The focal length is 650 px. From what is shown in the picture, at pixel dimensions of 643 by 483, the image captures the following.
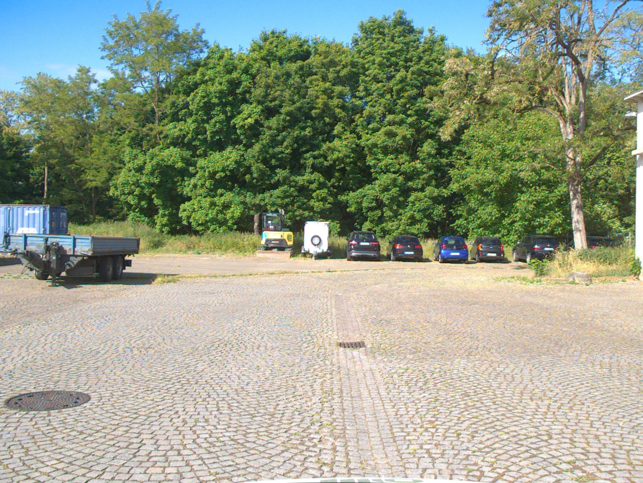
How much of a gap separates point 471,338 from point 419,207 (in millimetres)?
38857

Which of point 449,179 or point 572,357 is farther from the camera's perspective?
point 449,179

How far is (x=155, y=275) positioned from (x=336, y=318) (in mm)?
13407

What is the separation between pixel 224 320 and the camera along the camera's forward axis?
1192 centimetres

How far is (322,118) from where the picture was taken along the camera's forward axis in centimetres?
5116

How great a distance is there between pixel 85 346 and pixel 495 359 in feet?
18.3

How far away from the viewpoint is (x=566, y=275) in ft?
73.1

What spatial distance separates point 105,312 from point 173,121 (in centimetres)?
4234

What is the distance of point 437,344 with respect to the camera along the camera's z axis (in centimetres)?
963

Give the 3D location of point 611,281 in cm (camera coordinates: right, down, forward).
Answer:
(917, 119, 2029)

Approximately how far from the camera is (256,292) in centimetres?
1816

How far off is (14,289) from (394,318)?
11.2 metres

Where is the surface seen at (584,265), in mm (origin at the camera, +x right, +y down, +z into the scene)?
(9224, 781, 22501)

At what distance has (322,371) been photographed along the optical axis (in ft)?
25.6

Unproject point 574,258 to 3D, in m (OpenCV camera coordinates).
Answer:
(9.29, 0.58, 23.56)

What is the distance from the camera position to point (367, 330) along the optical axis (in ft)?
37.7

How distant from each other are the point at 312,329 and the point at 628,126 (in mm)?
19716

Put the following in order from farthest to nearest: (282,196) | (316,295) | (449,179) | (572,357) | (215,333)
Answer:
(449,179) → (282,196) → (316,295) → (215,333) → (572,357)

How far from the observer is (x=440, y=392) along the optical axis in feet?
22.1

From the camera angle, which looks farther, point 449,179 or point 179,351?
point 449,179

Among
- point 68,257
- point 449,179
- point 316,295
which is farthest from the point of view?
point 449,179

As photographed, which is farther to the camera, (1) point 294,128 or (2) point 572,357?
(1) point 294,128

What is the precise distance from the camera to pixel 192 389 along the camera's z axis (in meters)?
6.62
